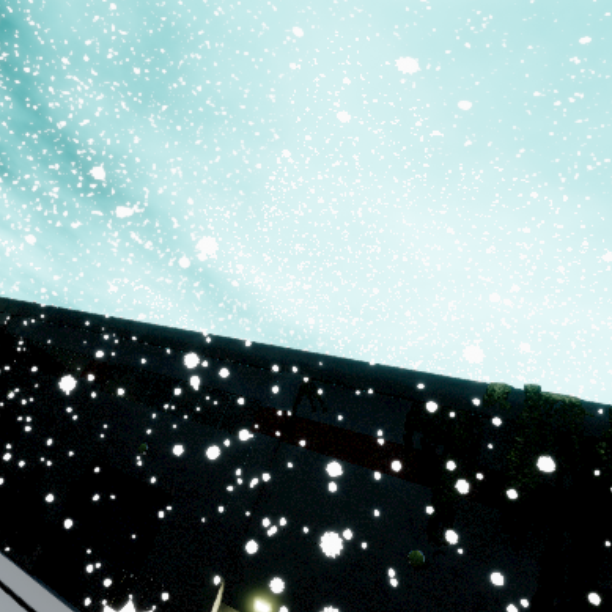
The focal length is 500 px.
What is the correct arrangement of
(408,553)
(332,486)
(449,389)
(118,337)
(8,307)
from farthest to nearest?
1. (8,307)
2. (118,337)
3. (449,389)
4. (408,553)
5. (332,486)

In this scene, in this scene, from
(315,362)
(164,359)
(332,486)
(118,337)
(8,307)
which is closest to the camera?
(332,486)

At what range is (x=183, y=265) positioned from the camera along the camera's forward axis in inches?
260

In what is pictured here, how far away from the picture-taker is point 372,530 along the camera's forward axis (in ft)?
52.6

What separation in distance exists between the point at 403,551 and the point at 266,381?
25.0 feet

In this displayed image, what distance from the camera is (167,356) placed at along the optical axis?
23.5m

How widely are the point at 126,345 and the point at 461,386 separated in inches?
637

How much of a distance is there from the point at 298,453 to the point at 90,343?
14.2 meters

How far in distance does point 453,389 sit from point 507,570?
4.89 meters

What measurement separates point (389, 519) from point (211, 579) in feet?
19.7

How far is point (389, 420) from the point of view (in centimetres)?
1756

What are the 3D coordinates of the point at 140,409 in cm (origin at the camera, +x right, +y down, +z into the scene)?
(-733, 443, 2240)

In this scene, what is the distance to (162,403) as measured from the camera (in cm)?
2225

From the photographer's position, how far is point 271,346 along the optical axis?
21.0 m

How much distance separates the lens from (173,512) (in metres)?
19.1

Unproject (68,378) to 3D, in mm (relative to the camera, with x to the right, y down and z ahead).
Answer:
(-2284, 669, 4779)

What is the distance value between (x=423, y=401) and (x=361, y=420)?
2.23 metres

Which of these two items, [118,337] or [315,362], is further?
[118,337]

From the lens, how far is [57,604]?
1818 cm

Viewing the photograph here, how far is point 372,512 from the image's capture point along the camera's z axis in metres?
16.3

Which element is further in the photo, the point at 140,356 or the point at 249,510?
the point at 140,356

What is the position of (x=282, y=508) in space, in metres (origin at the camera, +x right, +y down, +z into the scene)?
(-0.87, 6.47, 17.48)

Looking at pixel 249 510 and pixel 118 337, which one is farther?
pixel 118 337
